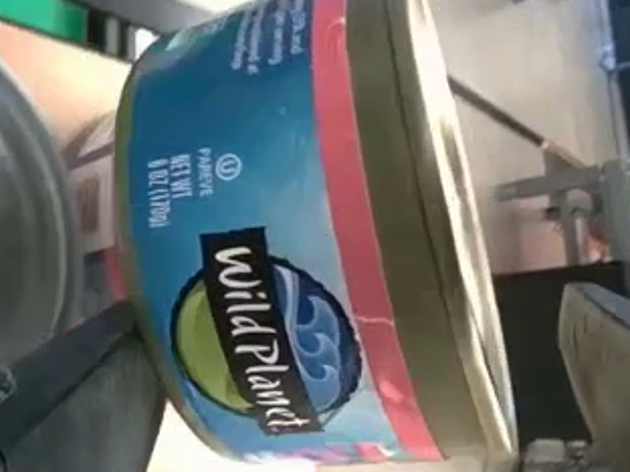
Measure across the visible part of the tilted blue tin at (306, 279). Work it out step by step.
Physical size ≈ 6.9 cm
Edges: (247, 3), (346, 463)
Size in the image = √((346 - 247)² + (463 - 3)²) = 471 px
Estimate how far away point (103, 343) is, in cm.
8.1
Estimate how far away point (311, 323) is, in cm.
8.6
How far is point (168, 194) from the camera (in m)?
0.09
